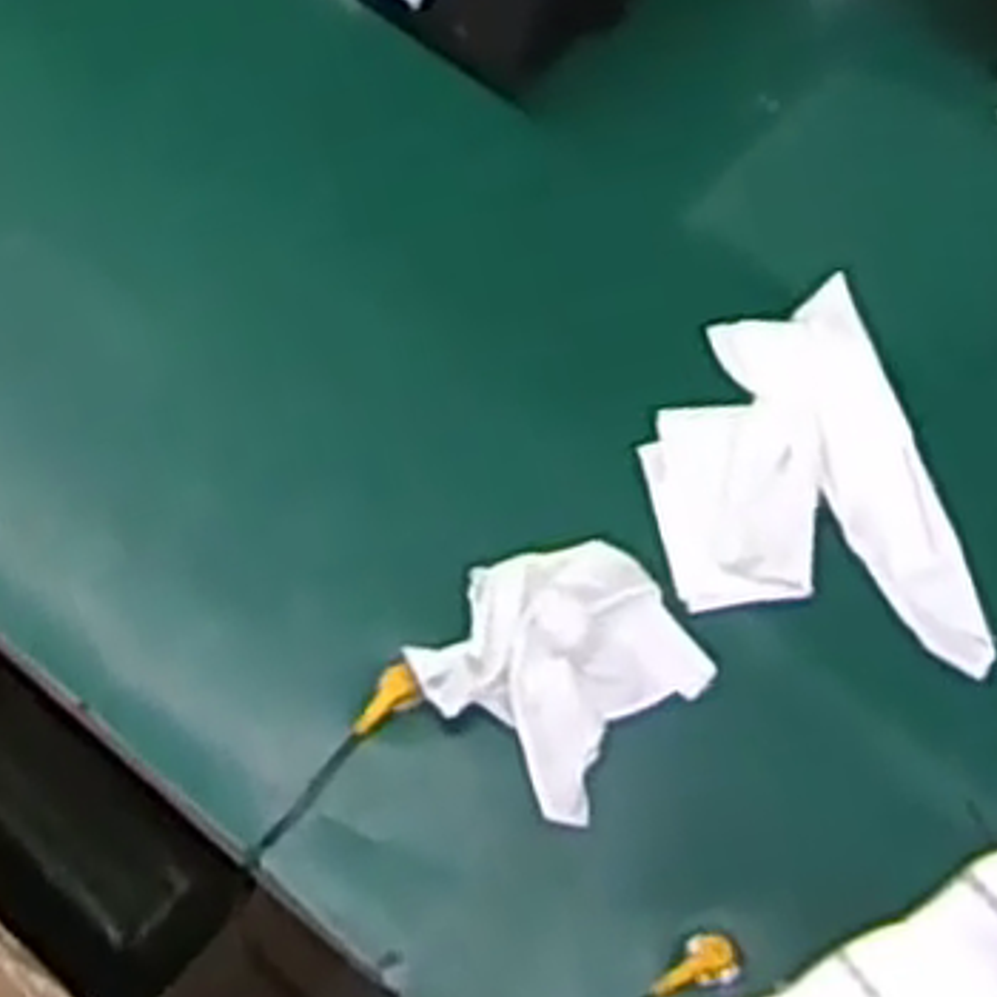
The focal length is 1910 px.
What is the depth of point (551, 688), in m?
0.90
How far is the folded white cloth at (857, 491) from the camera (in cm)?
96.1
